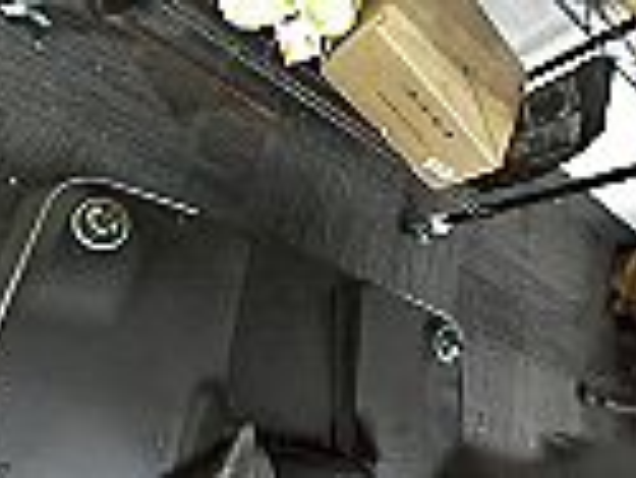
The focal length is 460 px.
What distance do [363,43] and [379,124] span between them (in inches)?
6.04

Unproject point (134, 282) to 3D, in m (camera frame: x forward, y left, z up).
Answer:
(0.468, 0.190, -0.045)

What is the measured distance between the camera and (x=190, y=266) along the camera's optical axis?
1.681ft

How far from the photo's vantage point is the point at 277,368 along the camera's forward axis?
1.881ft

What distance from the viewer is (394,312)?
687 mm

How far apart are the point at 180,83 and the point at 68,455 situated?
25.99 inches

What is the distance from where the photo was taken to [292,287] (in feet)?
2.098

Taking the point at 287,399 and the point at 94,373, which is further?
the point at 287,399

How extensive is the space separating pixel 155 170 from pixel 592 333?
4.905ft

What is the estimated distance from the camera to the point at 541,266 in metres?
1.440

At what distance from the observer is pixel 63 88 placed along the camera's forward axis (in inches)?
28.37

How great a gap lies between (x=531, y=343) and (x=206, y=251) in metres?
1.141

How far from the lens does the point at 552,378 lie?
1363 mm

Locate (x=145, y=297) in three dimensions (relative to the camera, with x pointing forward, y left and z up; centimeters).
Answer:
(46.9, 18.0, -6.1)

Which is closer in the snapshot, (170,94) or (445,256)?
(170,94)

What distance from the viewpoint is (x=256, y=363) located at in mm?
558

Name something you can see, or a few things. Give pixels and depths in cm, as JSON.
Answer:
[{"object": "brown cardboard box", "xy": [429, 78], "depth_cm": 71.0}]

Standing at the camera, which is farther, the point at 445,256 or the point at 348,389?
the point at 445,256
